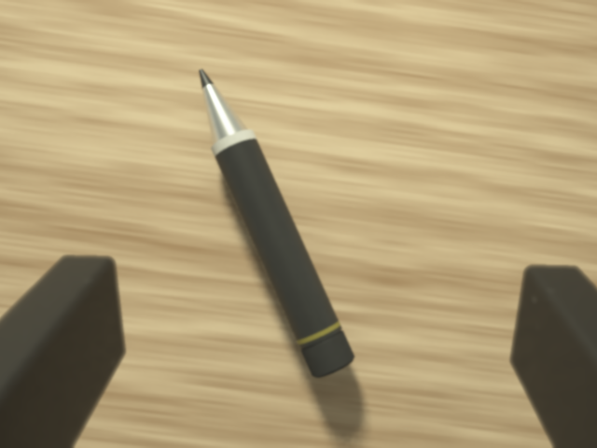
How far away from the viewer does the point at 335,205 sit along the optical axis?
213 mm

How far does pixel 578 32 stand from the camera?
8.67 inches

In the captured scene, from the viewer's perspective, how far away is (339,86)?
0.712ft

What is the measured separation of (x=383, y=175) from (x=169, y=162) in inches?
3.04

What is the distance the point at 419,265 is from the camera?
0.695ft

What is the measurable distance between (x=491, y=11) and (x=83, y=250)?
0.565 ft

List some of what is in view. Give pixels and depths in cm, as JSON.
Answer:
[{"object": "marker", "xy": [275, 237], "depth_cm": 19.6}]

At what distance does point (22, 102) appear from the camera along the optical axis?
8.45 inches

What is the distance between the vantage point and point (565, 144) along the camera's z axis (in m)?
0.216

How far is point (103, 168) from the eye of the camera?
213 millimetres

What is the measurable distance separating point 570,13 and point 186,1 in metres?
0.143

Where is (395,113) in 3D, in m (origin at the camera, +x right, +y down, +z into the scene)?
(0.035, -0.040, 0.216)

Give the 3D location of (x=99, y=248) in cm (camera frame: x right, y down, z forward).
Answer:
(-7.0, 0.9, 21.0)

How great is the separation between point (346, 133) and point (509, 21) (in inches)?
2.95

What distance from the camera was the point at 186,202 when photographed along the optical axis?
0.697 ft
